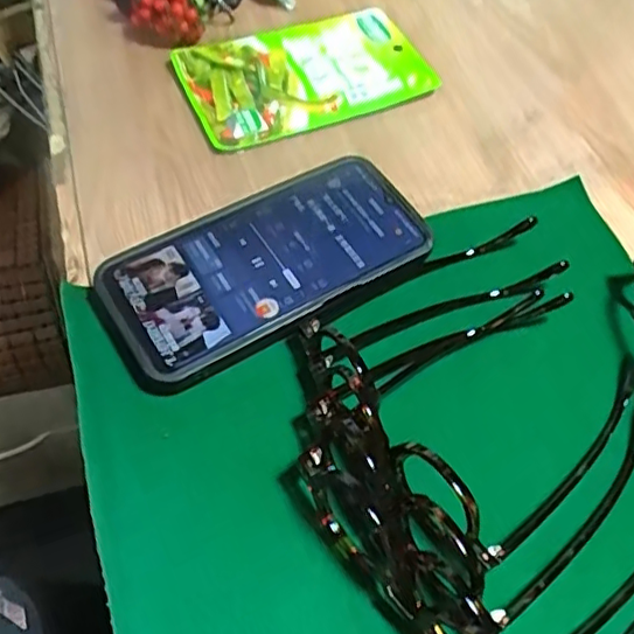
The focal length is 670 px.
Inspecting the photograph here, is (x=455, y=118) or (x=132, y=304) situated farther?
(x=455, y=118)

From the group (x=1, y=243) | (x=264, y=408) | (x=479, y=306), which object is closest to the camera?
(x=264, y=408)

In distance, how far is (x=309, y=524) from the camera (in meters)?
0.292

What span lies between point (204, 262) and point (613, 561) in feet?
0.769

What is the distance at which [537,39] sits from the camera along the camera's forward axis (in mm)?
488

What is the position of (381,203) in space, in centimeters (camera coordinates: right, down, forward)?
(3.6, -6.3, 37.5)

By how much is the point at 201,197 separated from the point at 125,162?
5.0 centimetres

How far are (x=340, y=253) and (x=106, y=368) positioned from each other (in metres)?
0.127

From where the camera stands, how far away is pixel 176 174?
0.404 metres

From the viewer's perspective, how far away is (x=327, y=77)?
1.476ft

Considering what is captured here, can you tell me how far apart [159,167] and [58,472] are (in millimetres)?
636

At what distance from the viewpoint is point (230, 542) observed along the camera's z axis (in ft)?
0.927

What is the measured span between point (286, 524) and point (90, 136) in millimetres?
273

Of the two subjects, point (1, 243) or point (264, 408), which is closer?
point (264, 408)

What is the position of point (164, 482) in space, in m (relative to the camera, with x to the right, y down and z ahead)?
(-0.065, 0.071, 0.291)

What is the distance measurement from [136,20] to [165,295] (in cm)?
25.5

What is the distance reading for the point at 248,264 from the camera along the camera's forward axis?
34.6 cm

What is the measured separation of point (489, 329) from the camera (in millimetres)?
338

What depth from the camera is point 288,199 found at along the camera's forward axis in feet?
1.210

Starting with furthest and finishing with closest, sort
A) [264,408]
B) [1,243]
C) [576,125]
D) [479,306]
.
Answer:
[1,243]
[576,125]
[479,306]
[264,408]

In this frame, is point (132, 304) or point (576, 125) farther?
point (576, 125)

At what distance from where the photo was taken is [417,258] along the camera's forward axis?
357 mm

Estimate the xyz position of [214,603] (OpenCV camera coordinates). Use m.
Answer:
(-0.041, 0.114, 0.270)
